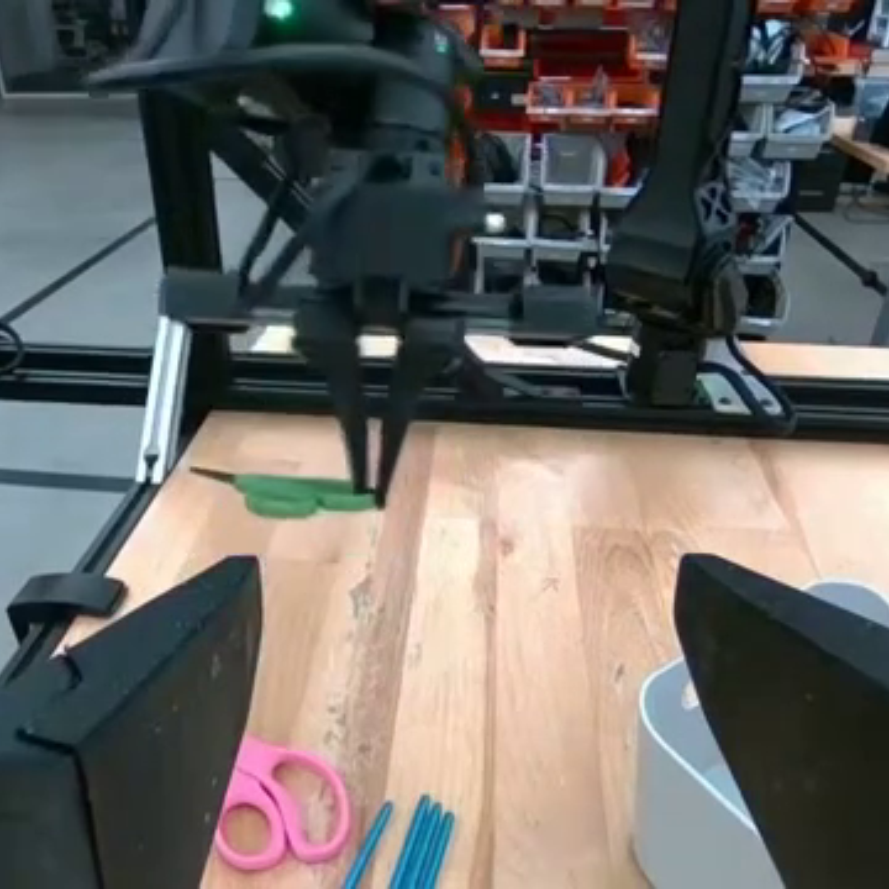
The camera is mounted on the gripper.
**Question:** Fingertips to the scissors at (x=255, y=791): how far? Measure in millimeters. Leave out the unit.
**Answer:** 273

